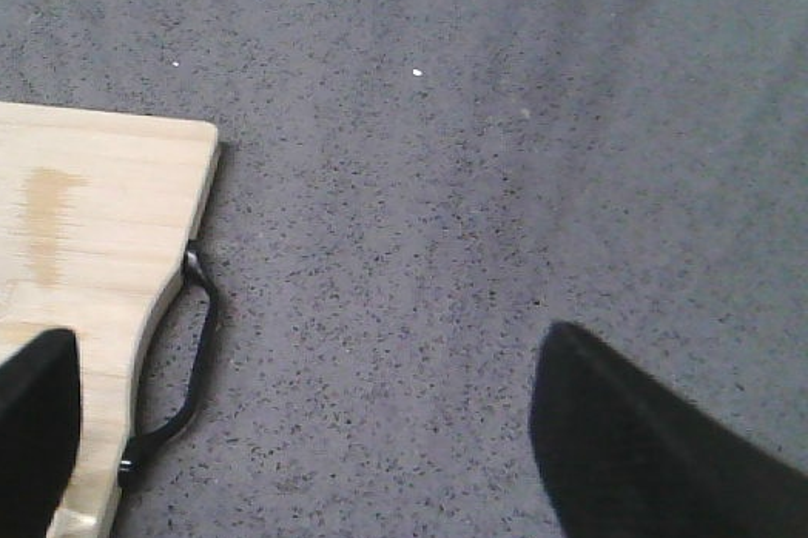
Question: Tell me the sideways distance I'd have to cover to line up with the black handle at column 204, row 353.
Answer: Left 47 millimeters.

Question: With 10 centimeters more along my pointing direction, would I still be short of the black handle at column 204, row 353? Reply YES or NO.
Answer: YES.

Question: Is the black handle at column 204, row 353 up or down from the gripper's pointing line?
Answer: Down.

